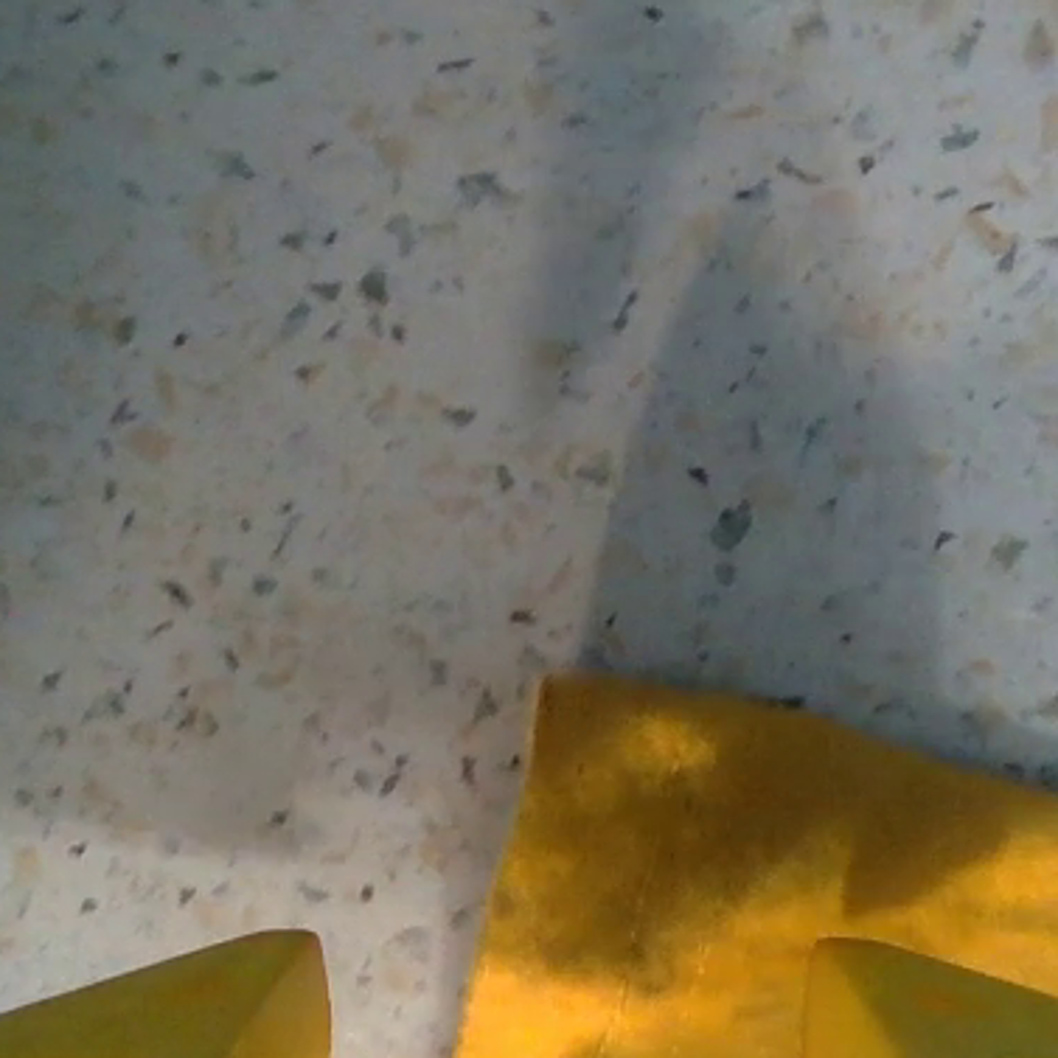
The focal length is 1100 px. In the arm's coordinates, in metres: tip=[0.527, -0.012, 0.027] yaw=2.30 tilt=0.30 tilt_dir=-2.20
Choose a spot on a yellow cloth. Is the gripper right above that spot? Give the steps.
Yellow cloth: at (700, 832)
Going straight down, the gripper lands at: (569, 939)
Offset right in the picture ≈ 0.012 m
Offset up in the picture ≈ 0.011 m
Picture right, in the arm's axes = (cos(yaw), sin(yaw)) = (cos(2.30), sin(2.30)) = (-0.666, 0.746)
Picture up, in the arm's axes = (-sin(yaw), cos(yaw)) = (-0.746, -0.666)
Move = offset right × picture right + offset up × picture up = 0.012 × (-0.666, 0.746) + 0.011 × (-0.746, -0.666) = (-0.016, 0.002) m
Goal = tip + move = (0.527, -0.012) + (-0.016, 0.002) = (0.511, -0.010) m
Length of the move = √((-0.016)² + 0.002²) = 0.016 m
Lined up (within 0.02 m)? 0.016 < 0.02, so yes
